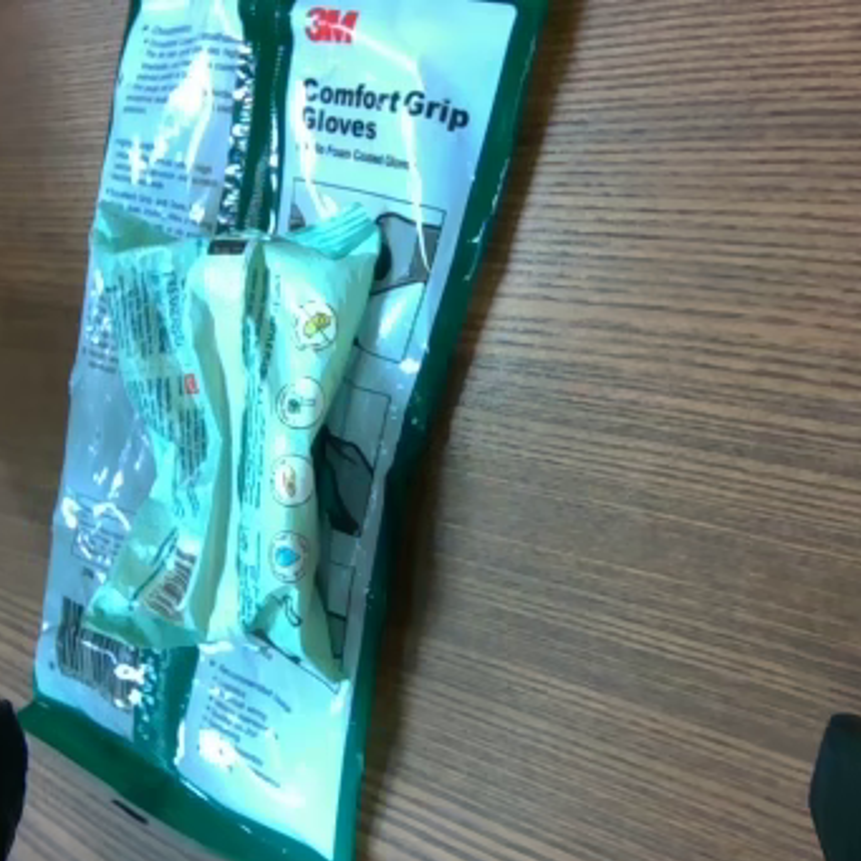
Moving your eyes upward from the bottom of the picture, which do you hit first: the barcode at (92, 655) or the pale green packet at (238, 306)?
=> the barcode
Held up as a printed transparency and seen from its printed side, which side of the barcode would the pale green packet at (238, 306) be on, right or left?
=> right
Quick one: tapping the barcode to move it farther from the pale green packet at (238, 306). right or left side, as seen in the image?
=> right
